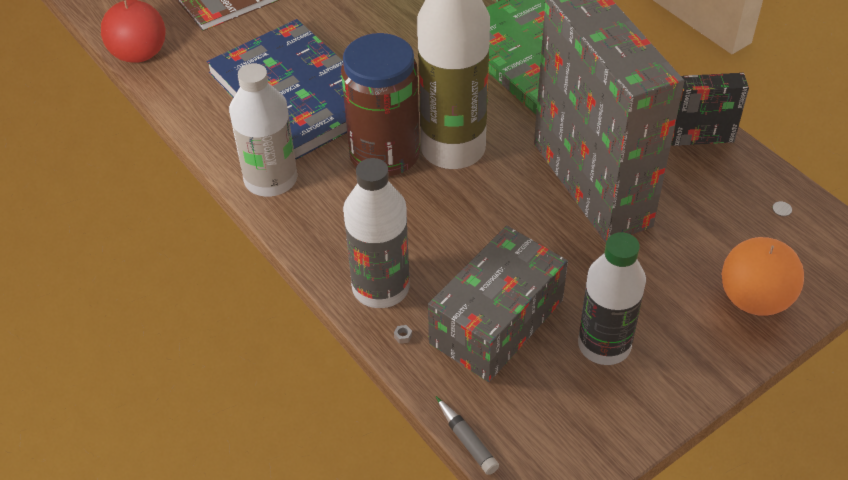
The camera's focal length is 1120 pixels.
(1) checking depth order, the box at pixel x=710, y=109 or the bottle at pixel x=377, y=237 nearer the camera? Tell me briefly.
Solution: The bottle, I think.
(2) How far away does the point at x=51, y=281 sit from the point where this was shot in millimetres? Roughly is fine. Tell me briefly.
Solution: 2380 mm.
(3) Could you work out the distance between the box at pixel x=710, y=109 and the bottle at pixel x=377, y=237 in millimetres? Roughly is fine. Tell me briefly.
Solution: Roughly 437 mm in a straight line.
